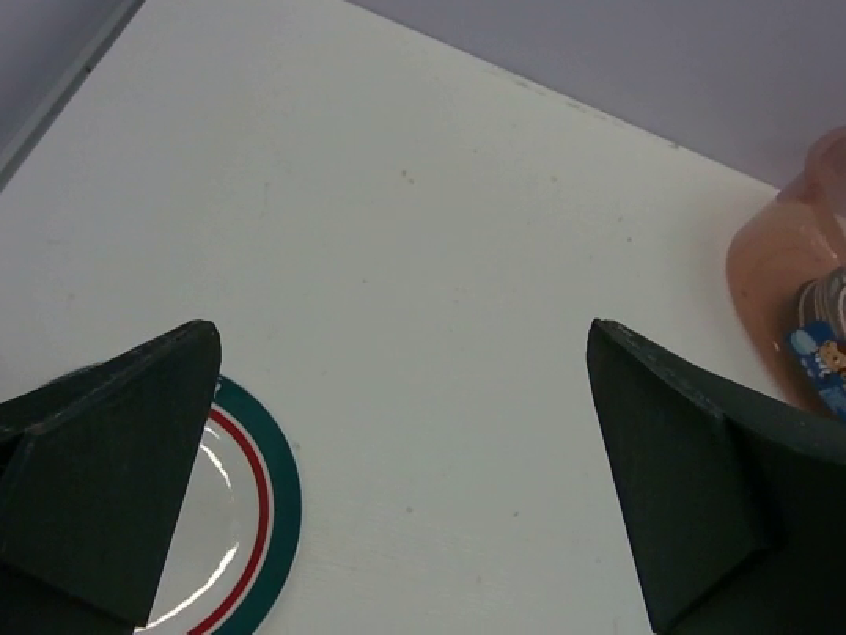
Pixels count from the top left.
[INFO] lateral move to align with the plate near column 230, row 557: 0.114 m left
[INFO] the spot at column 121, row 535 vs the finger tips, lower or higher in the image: lower
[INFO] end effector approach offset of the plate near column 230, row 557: 0.017 m
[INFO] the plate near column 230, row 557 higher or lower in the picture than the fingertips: lower
